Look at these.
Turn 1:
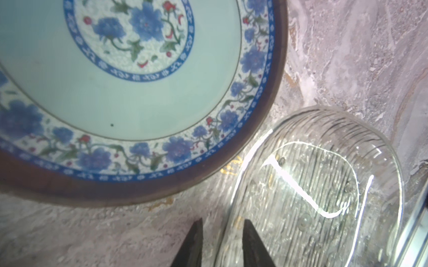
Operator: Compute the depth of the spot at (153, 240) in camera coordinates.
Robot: 9.4 cm.
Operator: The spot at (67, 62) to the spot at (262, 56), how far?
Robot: 9.2 cm.
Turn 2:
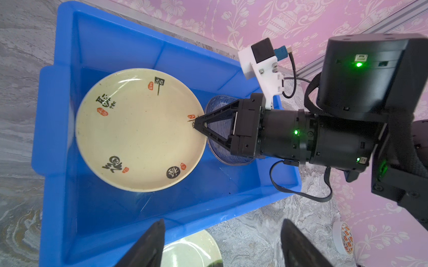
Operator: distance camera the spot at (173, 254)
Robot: 25.9 cm.
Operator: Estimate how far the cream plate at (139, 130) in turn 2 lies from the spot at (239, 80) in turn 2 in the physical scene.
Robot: 22.5 cm.
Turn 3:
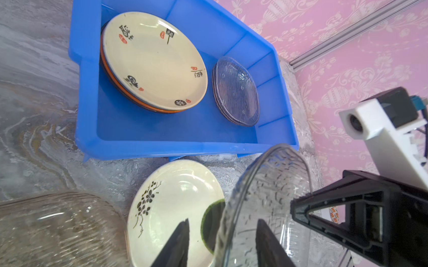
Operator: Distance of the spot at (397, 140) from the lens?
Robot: 13.9 cm.
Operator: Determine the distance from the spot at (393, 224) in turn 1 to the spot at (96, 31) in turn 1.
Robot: 26.5 cm.
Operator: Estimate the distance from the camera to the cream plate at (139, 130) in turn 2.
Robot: 23.6 cm.
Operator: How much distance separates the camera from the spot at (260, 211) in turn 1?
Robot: 11.0 cm.
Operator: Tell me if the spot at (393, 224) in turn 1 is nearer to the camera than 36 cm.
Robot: Yes.
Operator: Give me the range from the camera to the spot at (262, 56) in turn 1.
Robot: 9.1 cm.
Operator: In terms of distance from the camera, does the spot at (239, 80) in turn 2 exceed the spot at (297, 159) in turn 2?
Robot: Yes.
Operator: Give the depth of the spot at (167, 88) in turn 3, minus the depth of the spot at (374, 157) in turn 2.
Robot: 11.0 cm.
